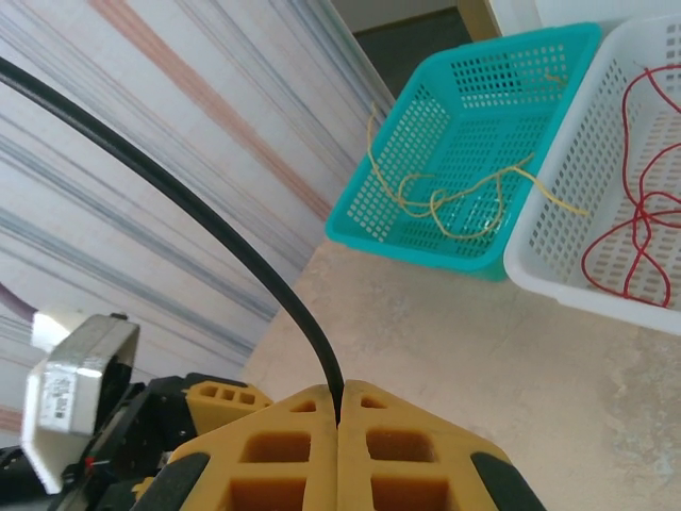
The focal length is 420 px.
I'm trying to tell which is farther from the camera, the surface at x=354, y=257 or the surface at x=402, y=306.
Probably the surface at x=354, y=257.
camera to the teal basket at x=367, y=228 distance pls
Maybe 0.622 m.
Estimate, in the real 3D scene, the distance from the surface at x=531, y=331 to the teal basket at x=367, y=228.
They're about 0.267 m apart.
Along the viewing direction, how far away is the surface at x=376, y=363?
About 0.551 m.
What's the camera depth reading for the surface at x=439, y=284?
The surface at x=439, y=284 sits about 0.555 m away.
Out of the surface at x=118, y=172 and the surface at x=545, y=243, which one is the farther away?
Probably the surface at x=118, y=172.
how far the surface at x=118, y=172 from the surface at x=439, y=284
~0.470 m
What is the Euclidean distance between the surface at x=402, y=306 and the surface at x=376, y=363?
Around 0.085 m.
